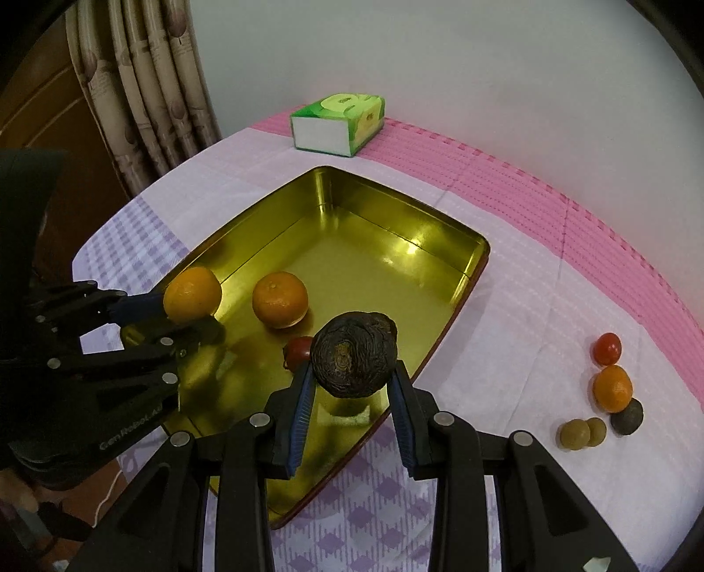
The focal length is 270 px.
A time-of-flight sensor at the camera times light round trips. Which gives the shorter round trip: the wrinkled dark fruit @ (x=353, y=352) or the small orange @ (x=280, y=296)? Format: JSON
Answer: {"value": "the wrinkled dark fruit"}
Making a collage where they overlap and the real depth order is kept, which of the wrinkled dark fruit @ (x=353, y=352) or the red tomato @ (x=297, y=350) goes in front? Format: JSON
Answer: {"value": "the wrinkled dark fruit"}
